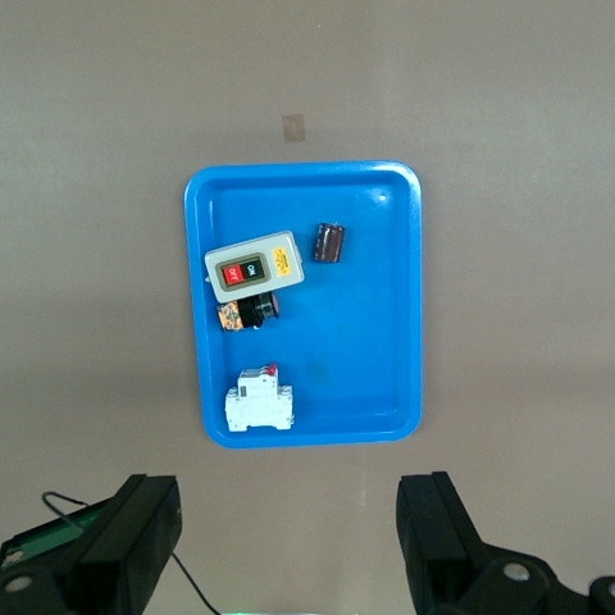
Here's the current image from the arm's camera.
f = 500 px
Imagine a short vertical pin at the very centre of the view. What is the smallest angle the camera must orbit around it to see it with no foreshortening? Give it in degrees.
79 deg
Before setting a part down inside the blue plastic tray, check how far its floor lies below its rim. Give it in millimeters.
31 mm
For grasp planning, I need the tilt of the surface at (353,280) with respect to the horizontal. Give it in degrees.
0 deg
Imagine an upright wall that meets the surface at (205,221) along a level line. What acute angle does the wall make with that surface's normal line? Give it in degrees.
62 deg
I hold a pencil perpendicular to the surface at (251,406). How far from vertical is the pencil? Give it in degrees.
4 deg
